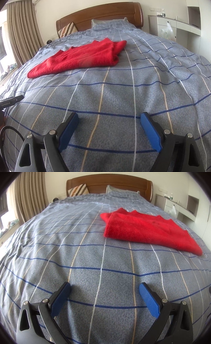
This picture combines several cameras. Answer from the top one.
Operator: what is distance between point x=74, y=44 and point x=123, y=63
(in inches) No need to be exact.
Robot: 20 inches
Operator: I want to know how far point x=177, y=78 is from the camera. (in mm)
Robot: 129 millimetres
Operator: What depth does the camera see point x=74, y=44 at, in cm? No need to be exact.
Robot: 57 centimetres
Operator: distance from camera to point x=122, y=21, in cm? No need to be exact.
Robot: 115 centimetres
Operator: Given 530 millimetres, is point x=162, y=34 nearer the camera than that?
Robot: no
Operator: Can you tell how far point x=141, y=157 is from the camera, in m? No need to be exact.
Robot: 0.06 metres
